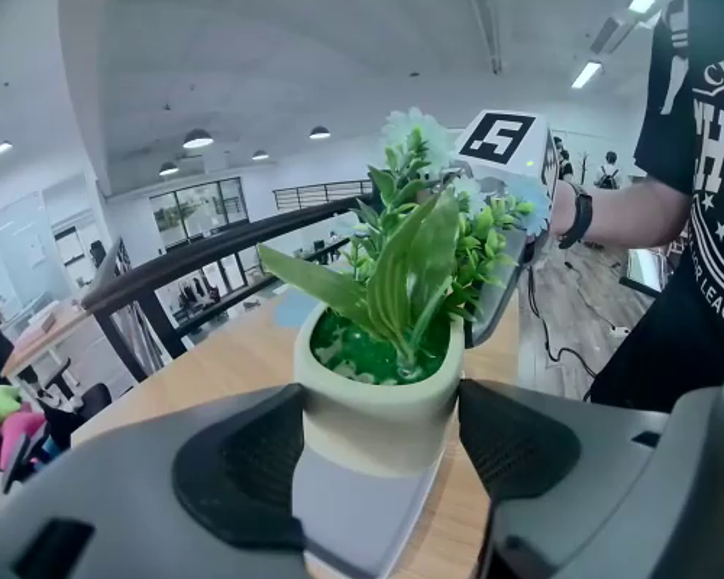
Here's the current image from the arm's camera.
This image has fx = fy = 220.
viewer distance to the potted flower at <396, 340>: 9.4 cm.
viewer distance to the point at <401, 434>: 8.3 cm.
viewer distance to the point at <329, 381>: 8.3 cm.
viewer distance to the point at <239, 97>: 339.8 cm.
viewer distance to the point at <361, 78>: 385.9 cm.
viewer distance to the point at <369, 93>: 419.4 cm.
